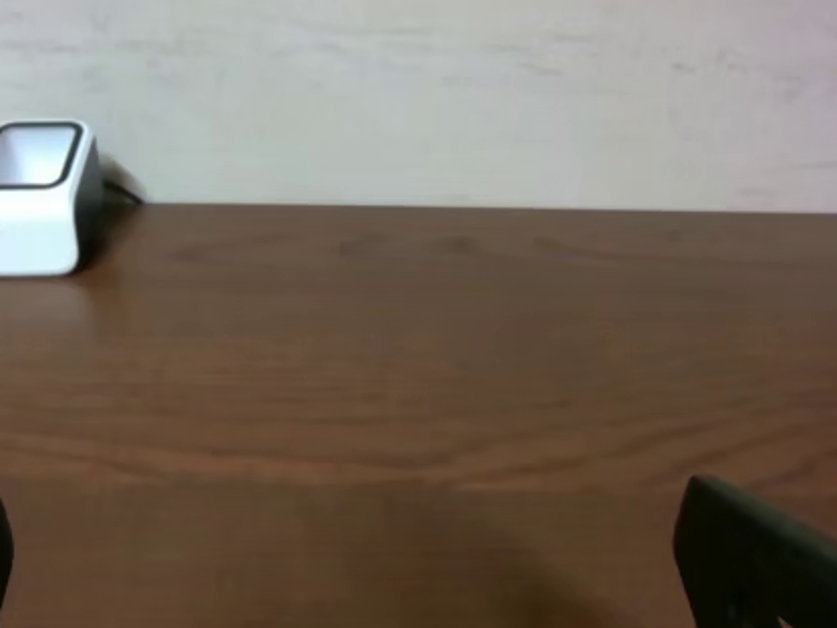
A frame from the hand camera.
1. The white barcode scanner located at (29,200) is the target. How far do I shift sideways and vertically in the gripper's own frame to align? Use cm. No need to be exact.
22 cm left; 5 cm down.
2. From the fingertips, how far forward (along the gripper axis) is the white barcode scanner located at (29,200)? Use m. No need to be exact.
0.37 m.
